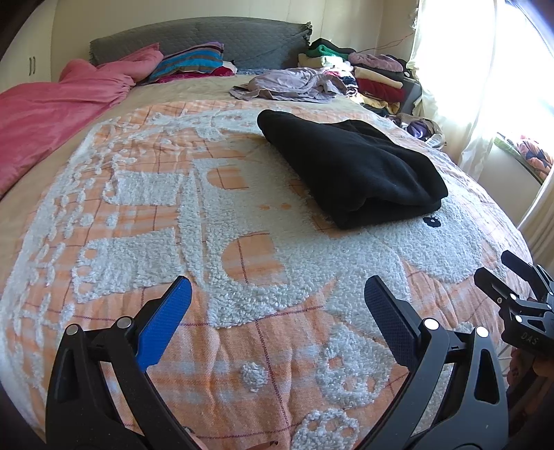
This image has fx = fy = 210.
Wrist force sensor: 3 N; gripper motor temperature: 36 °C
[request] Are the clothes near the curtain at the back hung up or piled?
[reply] They are stacked in a pile.
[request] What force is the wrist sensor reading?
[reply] The wrist force sensor reads 3 N.
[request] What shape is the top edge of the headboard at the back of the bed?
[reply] It is mostly a long, straight edge with rounded corners.
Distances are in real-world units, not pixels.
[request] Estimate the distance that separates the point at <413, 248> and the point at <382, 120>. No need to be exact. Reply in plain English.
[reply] The distance is about 0.70 metres.
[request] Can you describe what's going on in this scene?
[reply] A bed with a peach and pale patterned cover fills most of the view, with a black garment lying on it and more clothes and fabric near the headboard. Black and blue gripper fingers reach in from the bottom, and another robotic gripper is visible at the right. Light curtains hang on the right side of the room.
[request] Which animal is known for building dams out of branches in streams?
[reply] The beaver
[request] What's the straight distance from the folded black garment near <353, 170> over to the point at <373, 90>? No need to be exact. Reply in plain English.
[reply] Close to 1.80 metres.
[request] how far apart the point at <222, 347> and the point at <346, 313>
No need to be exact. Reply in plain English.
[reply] Looks like 0.09 metres.
